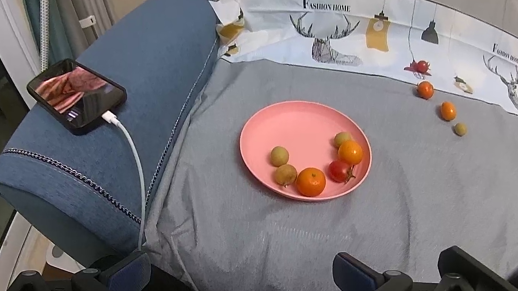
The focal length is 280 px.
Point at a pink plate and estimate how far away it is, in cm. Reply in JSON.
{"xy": [306, 127], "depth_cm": 45.2}
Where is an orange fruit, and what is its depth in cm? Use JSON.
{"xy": [310, 180], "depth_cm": 36.1}
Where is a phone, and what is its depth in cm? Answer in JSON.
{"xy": [69, 90], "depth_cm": 28.0}
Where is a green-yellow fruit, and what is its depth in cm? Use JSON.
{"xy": [279, 156], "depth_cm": 40.1}
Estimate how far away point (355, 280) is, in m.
0.113
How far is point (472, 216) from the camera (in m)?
0.338
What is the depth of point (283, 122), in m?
0.458
